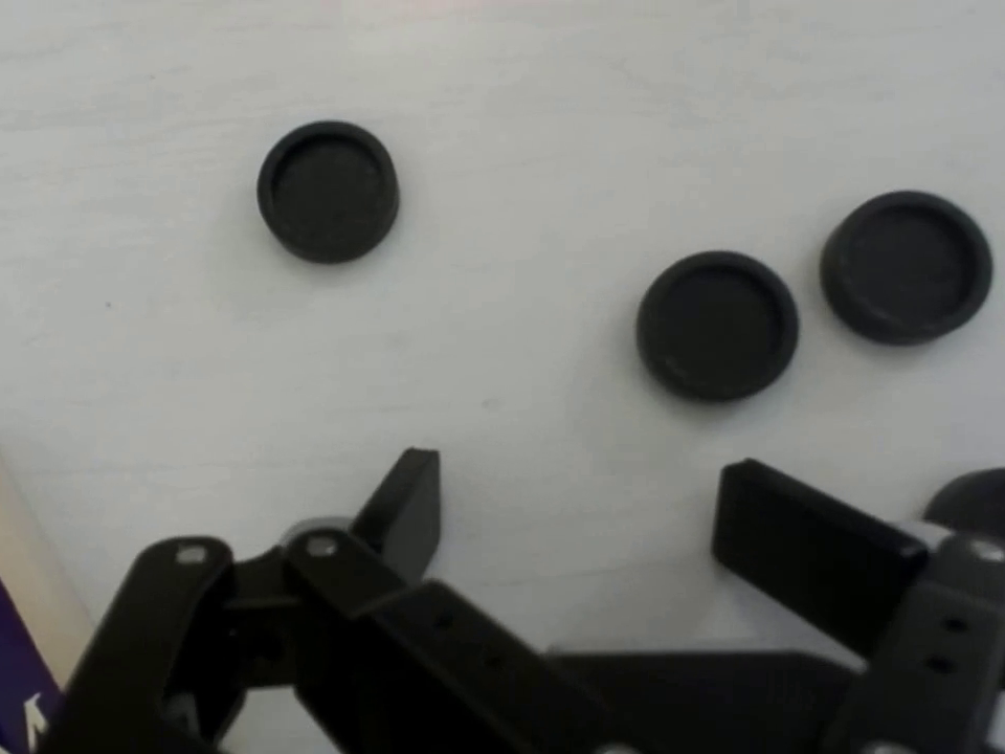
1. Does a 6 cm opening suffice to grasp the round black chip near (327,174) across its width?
Yes.
